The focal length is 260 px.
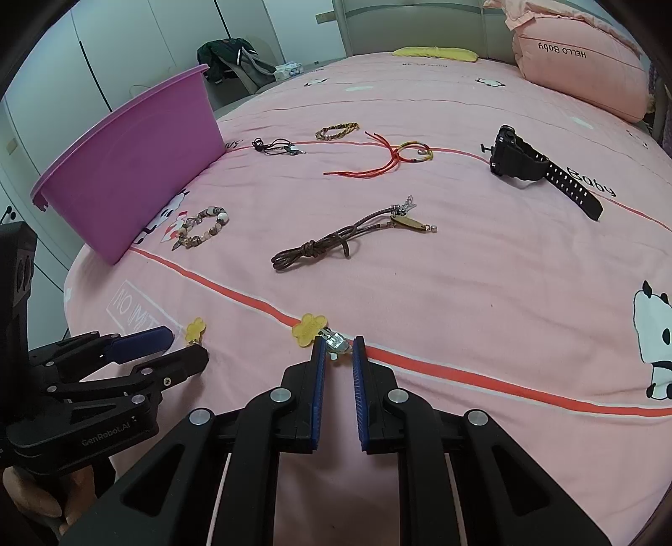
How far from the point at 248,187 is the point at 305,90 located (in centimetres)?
61.0

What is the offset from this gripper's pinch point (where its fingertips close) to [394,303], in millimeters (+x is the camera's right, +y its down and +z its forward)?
(30, -27, 10)

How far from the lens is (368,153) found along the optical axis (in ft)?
0.872

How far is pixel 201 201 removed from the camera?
29.1 cm

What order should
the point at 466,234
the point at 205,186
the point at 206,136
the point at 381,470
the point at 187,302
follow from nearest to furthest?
the point at 381,470, the point at 466,234, the point at 187,302, the point at 205,186, the point at 206,136

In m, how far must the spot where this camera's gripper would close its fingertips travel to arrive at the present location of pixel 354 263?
0.063

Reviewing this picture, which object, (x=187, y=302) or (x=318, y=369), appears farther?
(x=187, y=302)

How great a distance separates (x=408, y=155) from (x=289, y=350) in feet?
0.768

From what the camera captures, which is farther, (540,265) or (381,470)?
(540,265)

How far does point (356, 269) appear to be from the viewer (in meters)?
0.161

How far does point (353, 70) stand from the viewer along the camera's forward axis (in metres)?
0.773

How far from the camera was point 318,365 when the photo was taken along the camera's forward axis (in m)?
0.097

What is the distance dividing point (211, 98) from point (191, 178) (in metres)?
1.471

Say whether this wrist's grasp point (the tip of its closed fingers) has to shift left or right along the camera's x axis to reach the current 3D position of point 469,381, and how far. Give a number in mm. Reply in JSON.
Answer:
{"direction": "right", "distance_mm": 61}

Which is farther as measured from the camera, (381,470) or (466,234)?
(466,234)

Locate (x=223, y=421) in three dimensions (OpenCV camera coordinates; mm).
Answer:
(-36, 42, 67)

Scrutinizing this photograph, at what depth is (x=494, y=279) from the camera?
0.135m

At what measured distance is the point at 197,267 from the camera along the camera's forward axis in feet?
0.684

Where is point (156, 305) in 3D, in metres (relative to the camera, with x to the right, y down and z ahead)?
(-0.166, 0.017, 0.194)

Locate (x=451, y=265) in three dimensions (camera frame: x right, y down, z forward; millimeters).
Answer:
(70, -13, 148)

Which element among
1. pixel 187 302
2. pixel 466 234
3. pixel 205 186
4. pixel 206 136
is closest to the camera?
pixel 466 234

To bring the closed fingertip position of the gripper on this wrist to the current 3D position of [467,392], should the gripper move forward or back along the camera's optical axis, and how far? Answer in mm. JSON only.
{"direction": "back", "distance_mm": 28}

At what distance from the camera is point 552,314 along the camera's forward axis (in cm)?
11.3

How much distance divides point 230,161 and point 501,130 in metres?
0.378

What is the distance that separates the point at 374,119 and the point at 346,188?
8.59 inches

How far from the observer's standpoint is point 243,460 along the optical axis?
48 millimetres

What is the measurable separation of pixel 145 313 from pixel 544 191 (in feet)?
1.314
